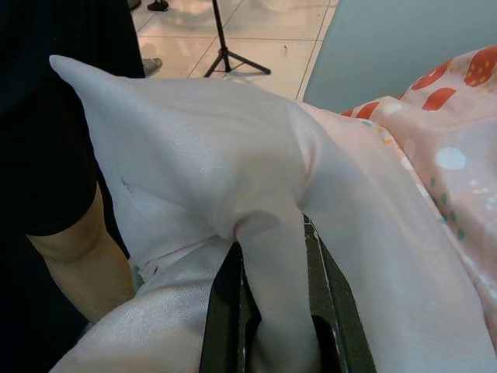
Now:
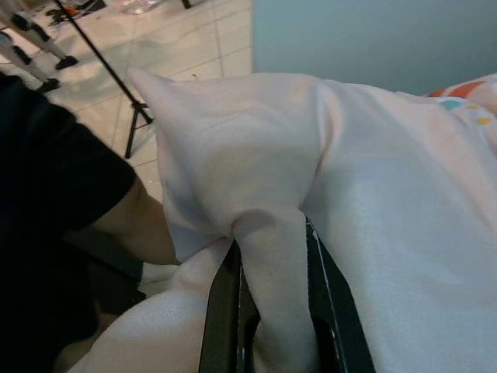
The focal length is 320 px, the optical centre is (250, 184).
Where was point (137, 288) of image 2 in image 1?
hidden
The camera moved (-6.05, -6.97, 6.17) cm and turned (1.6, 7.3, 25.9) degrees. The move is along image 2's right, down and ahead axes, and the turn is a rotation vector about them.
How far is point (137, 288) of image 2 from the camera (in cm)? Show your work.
Match in image 1: hidden, so can't triangulate
Depth by eye ≈ 89.6 cm
